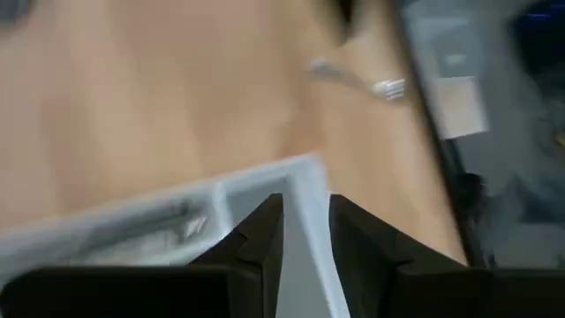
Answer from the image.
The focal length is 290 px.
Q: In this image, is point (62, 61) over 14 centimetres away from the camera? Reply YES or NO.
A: YES
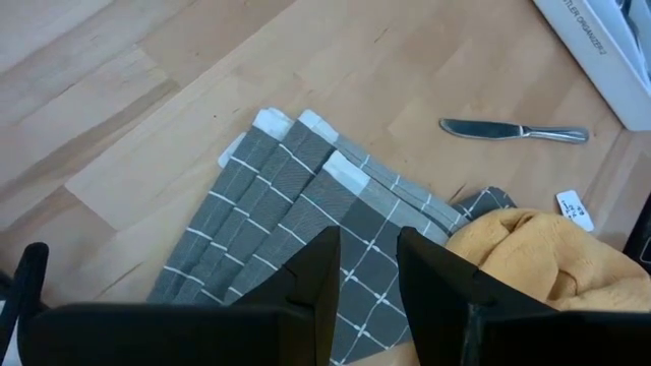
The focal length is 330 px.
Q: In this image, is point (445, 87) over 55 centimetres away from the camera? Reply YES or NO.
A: NO
